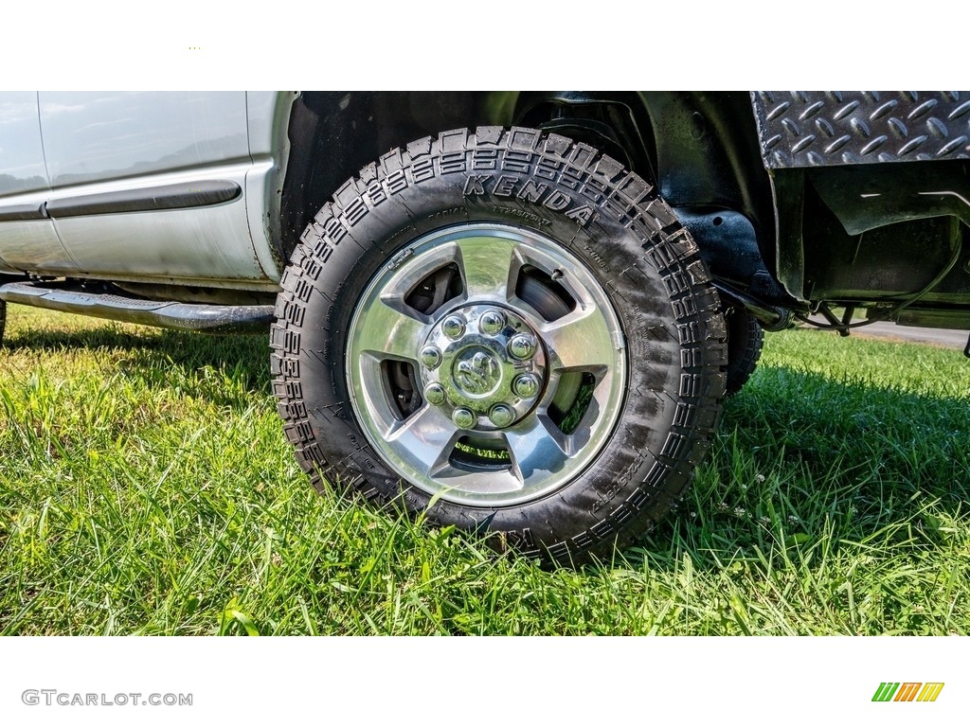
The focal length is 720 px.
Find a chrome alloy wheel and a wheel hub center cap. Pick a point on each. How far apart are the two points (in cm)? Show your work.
Chrome alloy wheel: at (486, 364), depth ≈ 116.1 cm
Wheel hub center cap: at (482, 366), depth ≈ 116.1 cm
Offset in the image plane ≈ 0.7 cm
Depth offset = 116.1 - 116.1 = 0.0 cm
Straight-line distance = √(offset in the image plane² + depth offset²) = √(0.7² + 0.0²) = 0.7 cm
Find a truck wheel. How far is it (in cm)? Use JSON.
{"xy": [503, 345], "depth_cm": 116.0}
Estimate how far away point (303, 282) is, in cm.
120.0
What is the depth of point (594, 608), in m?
1.07
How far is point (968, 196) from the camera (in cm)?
102.1
